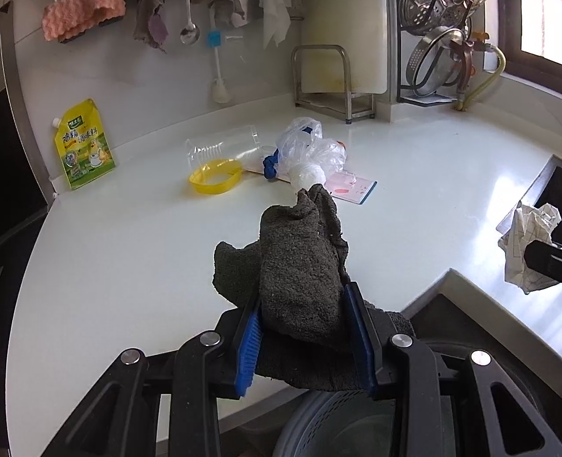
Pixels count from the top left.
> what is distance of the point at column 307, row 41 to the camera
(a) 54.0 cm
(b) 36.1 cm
a
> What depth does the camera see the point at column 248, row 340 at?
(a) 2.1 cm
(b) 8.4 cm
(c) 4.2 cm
b
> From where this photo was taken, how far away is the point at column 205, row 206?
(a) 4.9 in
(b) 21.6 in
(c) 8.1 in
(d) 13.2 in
d
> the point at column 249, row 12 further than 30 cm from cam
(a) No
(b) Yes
b
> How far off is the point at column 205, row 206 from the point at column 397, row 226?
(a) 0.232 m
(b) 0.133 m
a
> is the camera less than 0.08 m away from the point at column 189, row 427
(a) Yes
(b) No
a
